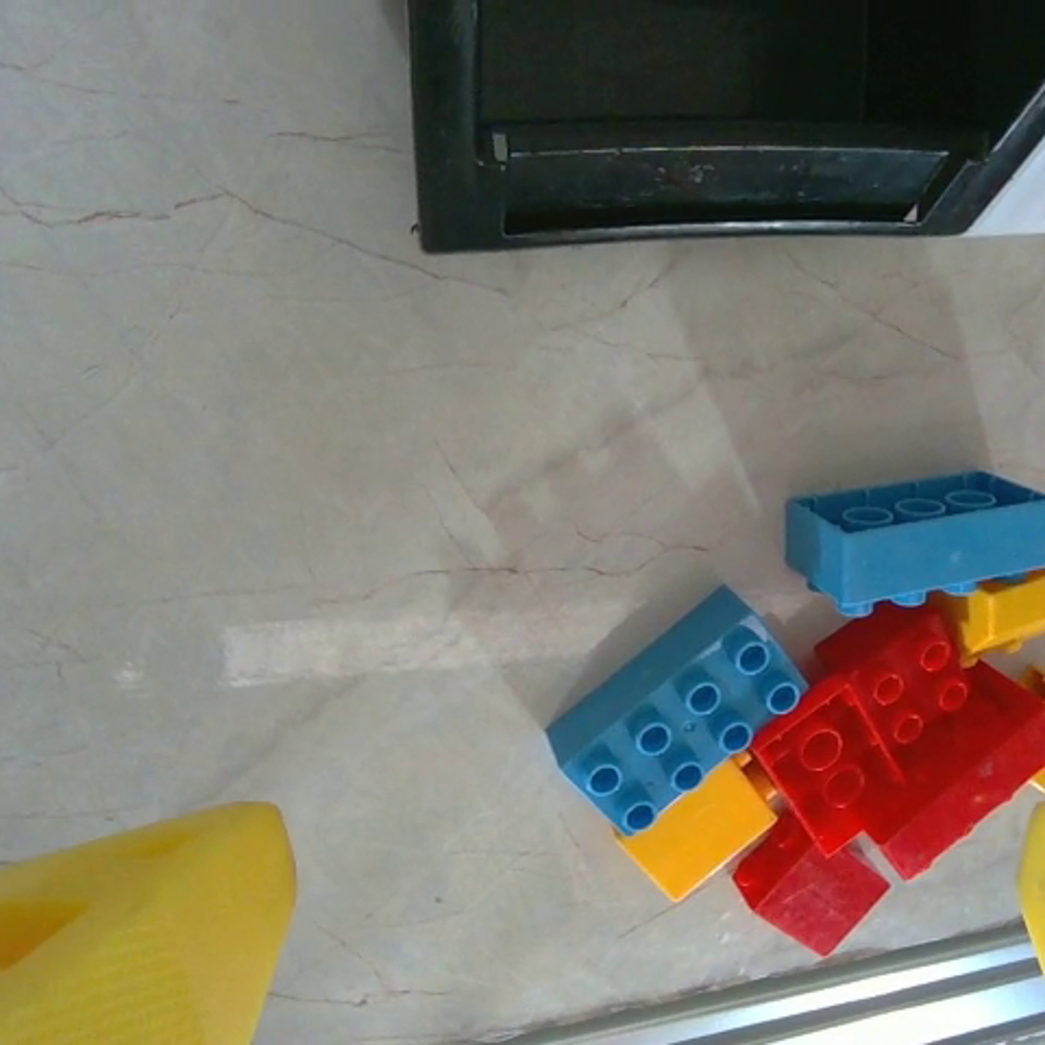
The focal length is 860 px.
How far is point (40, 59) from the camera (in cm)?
15.6
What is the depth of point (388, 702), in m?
0.214
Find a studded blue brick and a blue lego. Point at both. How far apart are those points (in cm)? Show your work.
Studded blue brick: pixel (902, 543), depth ≈ 21.0 cm
Blue lego: pixel (689, 706), depth ≈ 21.4 cm
Difference in the image plane ≈ 6.6 cm
Depth difference = 21.4 - 21.0 = 0.4 cm
Distance = √(difference in the image plane² + depth difference²) = √(6.6² + 0.4²) = 6.6 cm
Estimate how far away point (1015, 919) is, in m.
0.316
